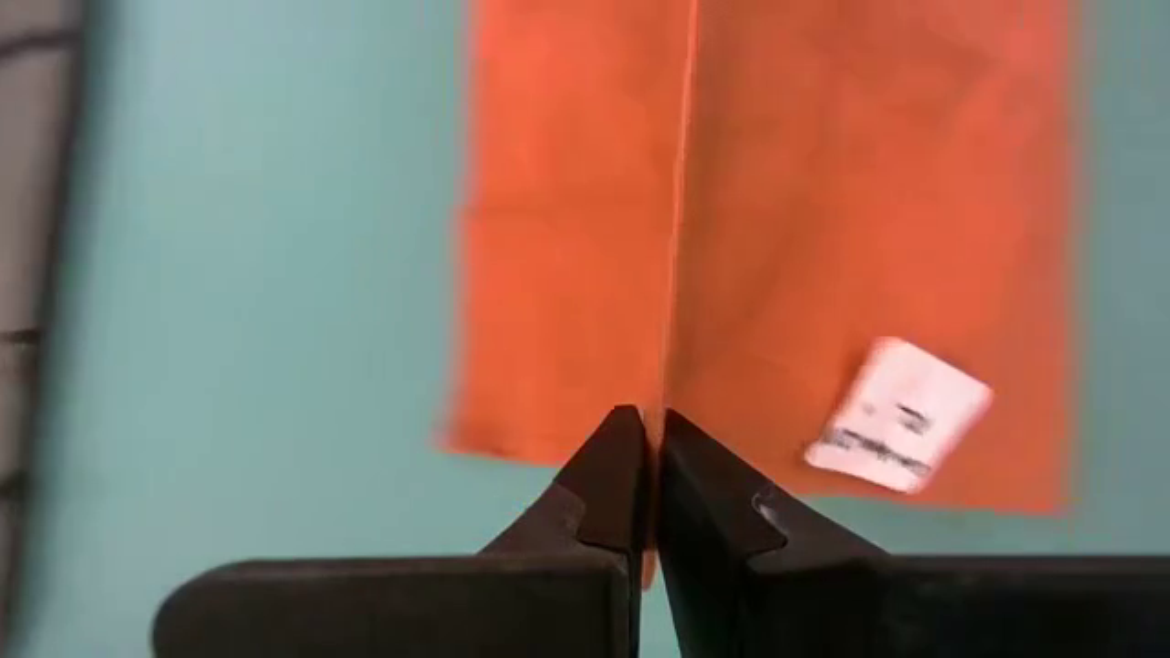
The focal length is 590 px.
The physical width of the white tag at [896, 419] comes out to four centimetres.
